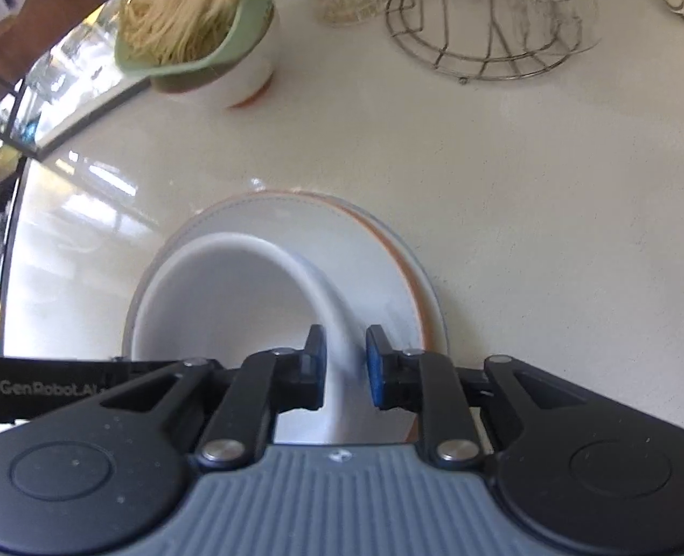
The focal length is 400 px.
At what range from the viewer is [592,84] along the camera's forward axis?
21.9 cm

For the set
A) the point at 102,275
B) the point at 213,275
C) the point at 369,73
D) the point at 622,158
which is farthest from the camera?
the point at 102,275

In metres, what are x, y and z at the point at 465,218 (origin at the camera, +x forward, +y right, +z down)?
(0.229, 0.074, -0.035)

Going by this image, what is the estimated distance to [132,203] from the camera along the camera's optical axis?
0.32 metres

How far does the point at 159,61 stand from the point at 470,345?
0.931ft

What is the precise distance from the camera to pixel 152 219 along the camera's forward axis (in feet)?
1.00

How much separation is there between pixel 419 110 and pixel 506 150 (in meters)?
0.07

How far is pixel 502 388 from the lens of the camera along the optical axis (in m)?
0.08

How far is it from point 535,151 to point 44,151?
0.55m

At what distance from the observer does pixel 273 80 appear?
30.2cm

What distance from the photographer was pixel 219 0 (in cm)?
18.5

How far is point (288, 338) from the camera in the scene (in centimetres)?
17.4

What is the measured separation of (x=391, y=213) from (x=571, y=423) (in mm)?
197

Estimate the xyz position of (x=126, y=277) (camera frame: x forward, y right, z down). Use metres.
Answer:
(0.300, -0.181, 0.003)

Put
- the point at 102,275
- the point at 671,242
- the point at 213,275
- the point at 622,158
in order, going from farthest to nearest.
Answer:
the point at 102,275 > the point at 622,158 > the point at 671,242 > the point at 213,275

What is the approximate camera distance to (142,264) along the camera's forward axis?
0.975ft

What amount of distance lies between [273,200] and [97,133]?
0.32m

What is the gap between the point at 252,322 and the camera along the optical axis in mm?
175

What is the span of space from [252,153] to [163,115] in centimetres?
13.0

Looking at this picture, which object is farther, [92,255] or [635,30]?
[92,255]

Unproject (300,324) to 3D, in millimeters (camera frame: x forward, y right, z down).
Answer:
(172, -18, 20)

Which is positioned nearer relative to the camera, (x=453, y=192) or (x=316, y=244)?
(x=316, y=244)
